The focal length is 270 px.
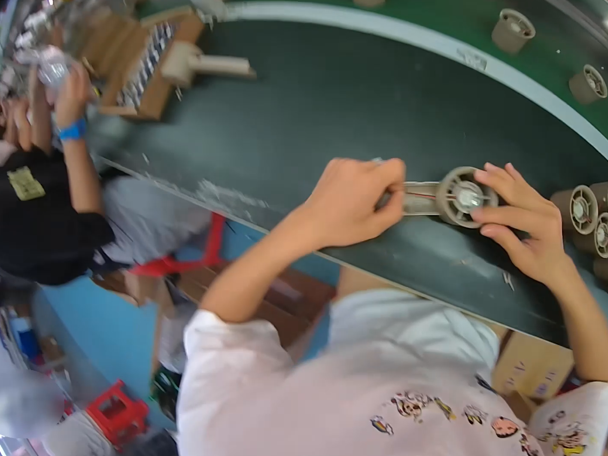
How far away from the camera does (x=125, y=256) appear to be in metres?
0.596

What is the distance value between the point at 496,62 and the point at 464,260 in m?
0.286

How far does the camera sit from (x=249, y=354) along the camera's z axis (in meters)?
0.261

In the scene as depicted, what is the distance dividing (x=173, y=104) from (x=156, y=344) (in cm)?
56.3

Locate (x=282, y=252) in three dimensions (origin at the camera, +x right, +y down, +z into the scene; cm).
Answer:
(-2.1, 2.4, 25.8)

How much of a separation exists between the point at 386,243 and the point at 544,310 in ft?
0.812

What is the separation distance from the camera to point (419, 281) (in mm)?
273

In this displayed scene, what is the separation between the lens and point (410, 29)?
26.8 cm

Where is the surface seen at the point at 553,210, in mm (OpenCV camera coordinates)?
(211, -19, 150)

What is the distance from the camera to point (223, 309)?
0.301 m

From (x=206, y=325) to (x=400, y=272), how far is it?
0.798 feet

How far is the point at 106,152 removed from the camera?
0.401 meters

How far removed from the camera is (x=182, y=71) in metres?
0.310

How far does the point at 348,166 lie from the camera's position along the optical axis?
0.218m

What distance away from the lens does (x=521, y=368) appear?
1.557 ft

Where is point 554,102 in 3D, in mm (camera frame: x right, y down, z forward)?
(362, -199, 222)
